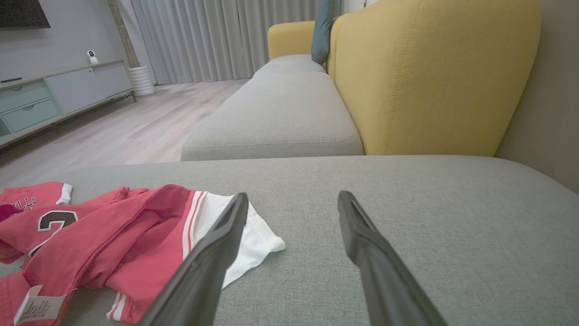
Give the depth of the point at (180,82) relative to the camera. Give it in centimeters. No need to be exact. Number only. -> 372
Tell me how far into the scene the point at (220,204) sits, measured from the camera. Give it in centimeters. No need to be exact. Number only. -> 30
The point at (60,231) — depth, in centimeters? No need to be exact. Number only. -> 23
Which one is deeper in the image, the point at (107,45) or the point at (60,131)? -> point at (107,45)
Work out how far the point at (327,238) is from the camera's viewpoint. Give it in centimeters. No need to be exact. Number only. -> 27
